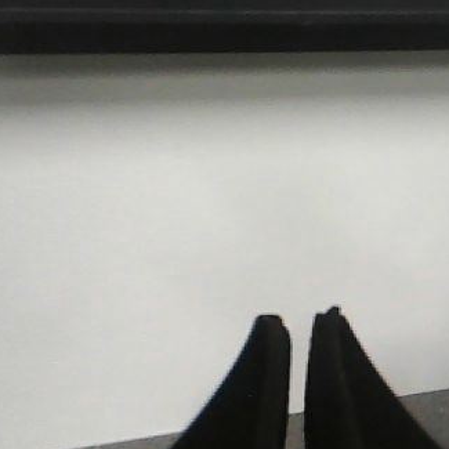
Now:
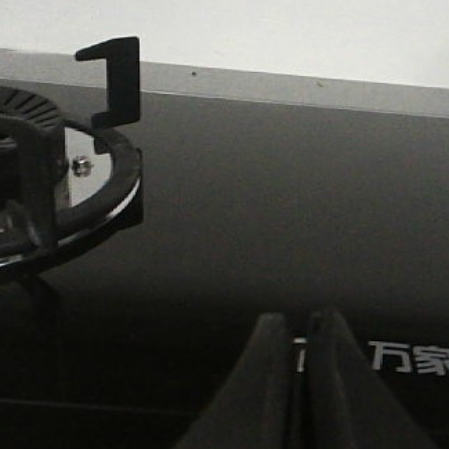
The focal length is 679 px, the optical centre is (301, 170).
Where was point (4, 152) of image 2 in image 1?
out of view
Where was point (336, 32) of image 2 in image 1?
[70, 411]
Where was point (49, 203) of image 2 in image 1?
out of view
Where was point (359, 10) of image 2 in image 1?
[94, 385]
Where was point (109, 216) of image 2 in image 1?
out of view
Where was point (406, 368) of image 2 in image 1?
out of view
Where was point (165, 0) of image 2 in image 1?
out of view
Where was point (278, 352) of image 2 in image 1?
on the gripper
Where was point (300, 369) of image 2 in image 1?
on the gripper
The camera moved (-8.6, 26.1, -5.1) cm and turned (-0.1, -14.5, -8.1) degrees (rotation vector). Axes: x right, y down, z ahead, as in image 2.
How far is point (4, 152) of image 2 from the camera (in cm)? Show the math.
In image 1: out of view, so can't triangulate
Depth by eye ≈ 28.8 cm
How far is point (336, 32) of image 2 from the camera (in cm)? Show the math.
In image 1: (70, 411)
Lens distortion: small
With the camera's turn undone = (70, 411) rotated by (0.1, 14.5, 8.1) degrees = (220, 375)
Shift in y = 375 − 32 = 343 px
Pixels from centre = 375 − 170 = 205 px
Depth = (focal length × move down − pixels from centre × move ahead) / shift = (679 × 26.1 − 205 × (-5.1)) / 343 = (17721.9 − (-1045.5)) / 343 = 18767.4 / 343 = 54.7 cm
